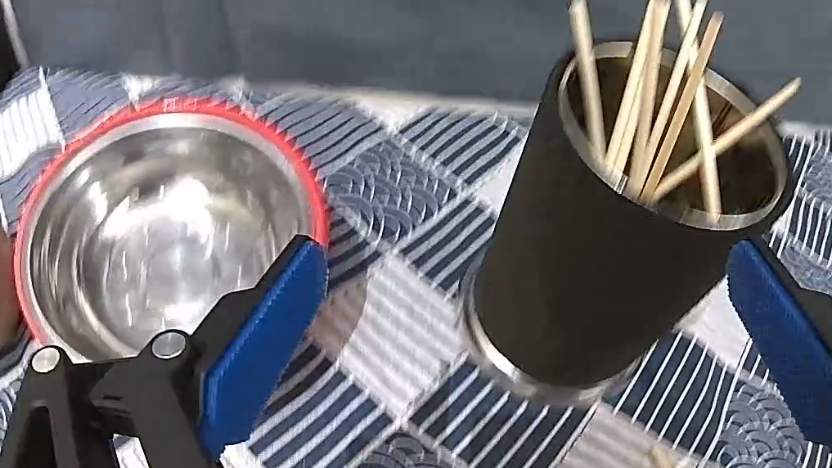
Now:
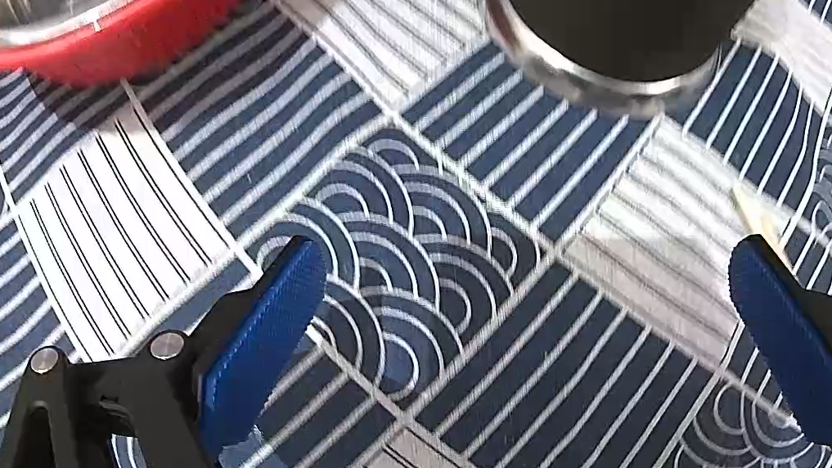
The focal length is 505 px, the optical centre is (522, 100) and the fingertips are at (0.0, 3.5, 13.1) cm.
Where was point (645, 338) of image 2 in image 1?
out of view
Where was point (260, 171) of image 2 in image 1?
[312, 458]
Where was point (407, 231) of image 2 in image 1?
out of view
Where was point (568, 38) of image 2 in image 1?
[526, 353]
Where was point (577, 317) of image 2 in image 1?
out of view
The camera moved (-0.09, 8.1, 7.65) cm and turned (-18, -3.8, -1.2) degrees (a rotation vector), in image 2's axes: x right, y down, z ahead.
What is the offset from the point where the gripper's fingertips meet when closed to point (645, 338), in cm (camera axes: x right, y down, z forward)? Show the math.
In image 1: out of view, so can't triangulate
Estimated depth ~ 15.3 cm
Right of the camera ~ 4.1 cm
Down from the camera ~ 8.0 cm
Offset = (right, down, depth) - fingertips = (4.1, 8.0, 15.3) - (0.0, 3.5, 13.1) = (4.1, 4.5, 2.2) cm
If I closed now, would that point be between the fingertips? no
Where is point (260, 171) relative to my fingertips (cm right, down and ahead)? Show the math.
In image 1: (312, 458)
Lens distortion: too large to triangulate
Estimated depth ~ 15.5 cm
Right of the camera ~ -9.0 cm
Down from the camera ~ 2.4 cm
Offset = (right, down, depth) - fingertips = (-9.0, 2.4, 15.5) - (0.0, 3.5, 13.1) = (-9.0, -1.1, 2.4) cm
If I closed now, would that point be between the fingertips? no
